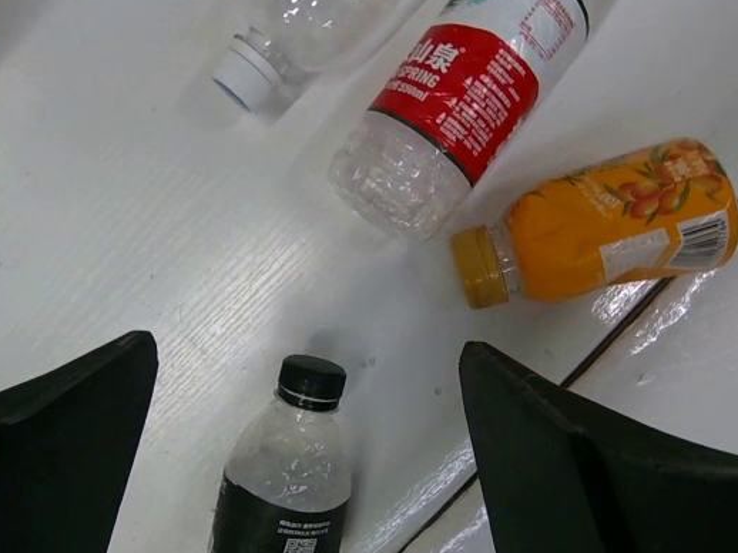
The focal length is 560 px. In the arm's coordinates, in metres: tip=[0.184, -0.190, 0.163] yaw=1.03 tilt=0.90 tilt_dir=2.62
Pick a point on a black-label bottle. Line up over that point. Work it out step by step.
Black-label bottle: pixel (285, 500)
Where the gripper would land: (323, 320)
Offset right in the picture ~ -0.015 m
Offset up in the picture ~ -0.078 m
Picture right, in the arm's axes = (cos(yaw), sin(yaw)) = (cos(1.03), sin(1.03)) = (0.515, 0.857)
Picture up, in the arm's axes = (-sin(yaw), cos(yaw)) = (-0.857, 0.515)
Move = offset right * picture right + offset up * picture up = -0.015 * (0.515, 0.857) + (-0.078) * (-0.857, 0.515) = (0.059, -0.053) m
Target = tip + move = (0.184, -0.190) + (0.059, -0.053) = (0.243, -0.243) m
Length of the move = sqrt(0.059**2 + (-0.053)**2) = 0.079 m
Lined up before the move (within 0.02 m)? 0.079 >= 0.02, so no
